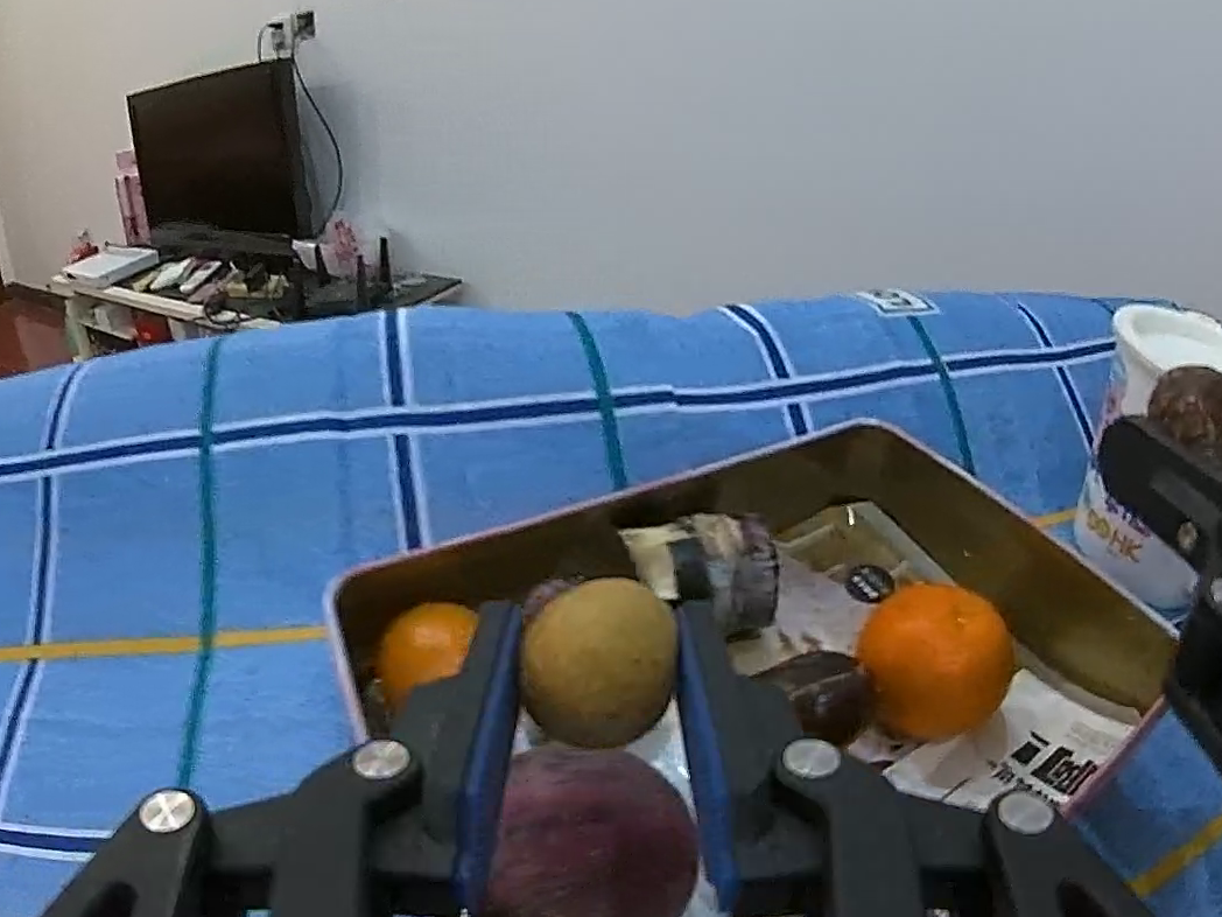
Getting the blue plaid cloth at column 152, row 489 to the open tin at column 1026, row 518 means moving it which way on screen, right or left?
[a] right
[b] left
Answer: [a]
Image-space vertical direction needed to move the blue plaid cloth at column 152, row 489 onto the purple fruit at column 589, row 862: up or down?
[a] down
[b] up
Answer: [a]
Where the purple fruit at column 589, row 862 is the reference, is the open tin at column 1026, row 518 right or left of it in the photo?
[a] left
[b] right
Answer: [b]
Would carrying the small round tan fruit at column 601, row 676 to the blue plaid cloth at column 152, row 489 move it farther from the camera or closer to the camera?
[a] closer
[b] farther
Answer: [b]
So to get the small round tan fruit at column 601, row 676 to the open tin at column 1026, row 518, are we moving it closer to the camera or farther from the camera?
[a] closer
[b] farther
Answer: [b]
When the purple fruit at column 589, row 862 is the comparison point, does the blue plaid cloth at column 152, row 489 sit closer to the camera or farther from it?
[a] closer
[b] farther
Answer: [b]
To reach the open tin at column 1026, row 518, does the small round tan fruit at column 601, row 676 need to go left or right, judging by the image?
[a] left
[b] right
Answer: [b]
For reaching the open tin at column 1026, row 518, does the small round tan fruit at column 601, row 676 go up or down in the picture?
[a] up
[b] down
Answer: [a]
